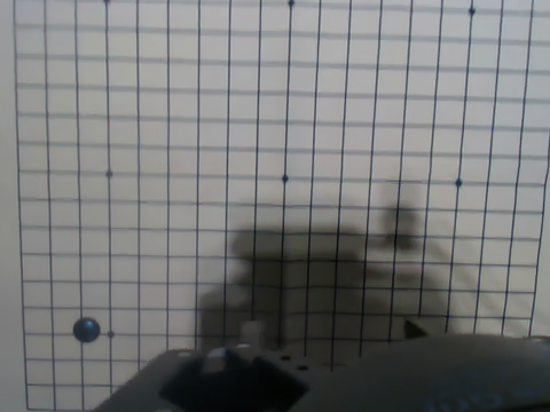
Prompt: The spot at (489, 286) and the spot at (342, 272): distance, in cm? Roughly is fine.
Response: About 12 cm.

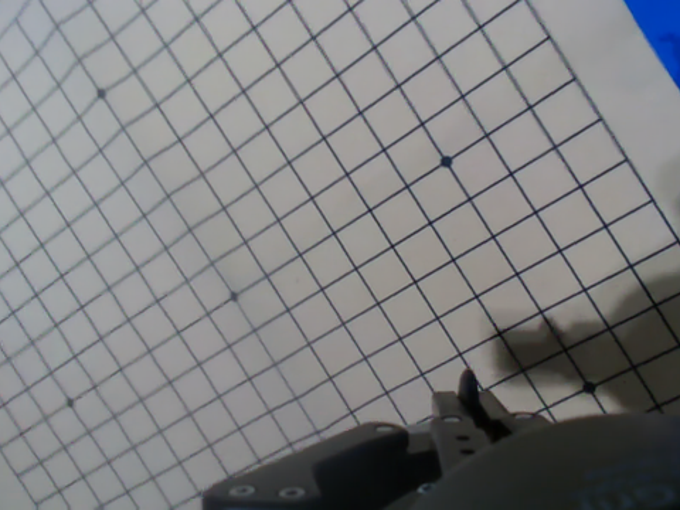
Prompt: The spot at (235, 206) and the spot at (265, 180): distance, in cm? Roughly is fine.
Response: About 2 cm.

